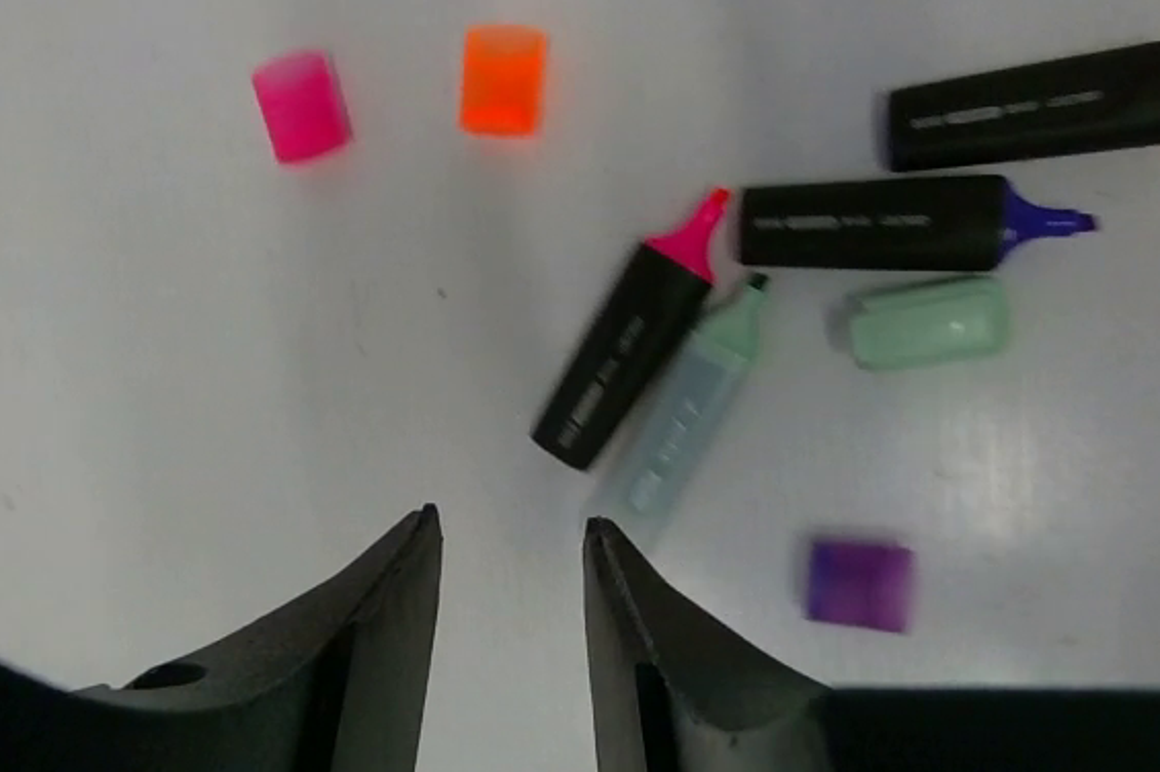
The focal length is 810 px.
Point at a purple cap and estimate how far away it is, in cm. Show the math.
Location: (863, 580)
Edges: (809, 579), (911, 589)
Size in pixels = √((911 - 809)² + (589 - 579)²) = 102 px
Actual size ≈ 3.0 cm
Depth = focal length · actual size / size in pixels = 810 · 3.0 / 102 = 23.8 cm
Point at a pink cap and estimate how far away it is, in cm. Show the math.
Location: (296, 87)
Edges: (265, 117), (340, 94)
Size in pixels = √((340 - 265)² + (117 - 94)²) = 78 px
Actual size ≈ 2.7 cm
Depth = focal length · actual size / size in pixels = 810 · 2.7 / 78 = 28.0 cm
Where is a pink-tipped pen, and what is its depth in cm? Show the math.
Location: (684, 245)
Edges: (679, 262), (722, 190)
Size in pixels = √((722 - 679)² + (262 - 190)²) = 84 px
Actual size ≈ 2.6 cm
Depth = focal length · actual size / size in pixels = 810 · 2.6 / 84 = 25.1 cm
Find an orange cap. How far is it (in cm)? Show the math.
Location: (501, 54)
Edges: (500, 133), (507, 25)
Size in pixels = √((507 - 500)² + (133 - 25)²) = 108 px
Actual size ≈ 3.6 cm
Depth = focal length · actual size / size in pixels = 810 · 3.6 / 108 = 27.0 cm
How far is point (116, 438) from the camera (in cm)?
31.5
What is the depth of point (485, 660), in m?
0.289
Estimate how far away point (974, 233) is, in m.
0.228
